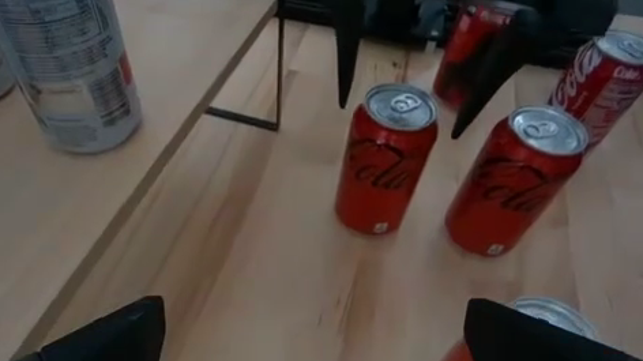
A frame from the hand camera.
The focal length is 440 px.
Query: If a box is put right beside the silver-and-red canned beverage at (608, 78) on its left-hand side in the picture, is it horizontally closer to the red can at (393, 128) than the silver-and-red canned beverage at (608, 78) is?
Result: yes
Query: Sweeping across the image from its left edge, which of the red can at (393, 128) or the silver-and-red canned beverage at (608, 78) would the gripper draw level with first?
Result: the red can
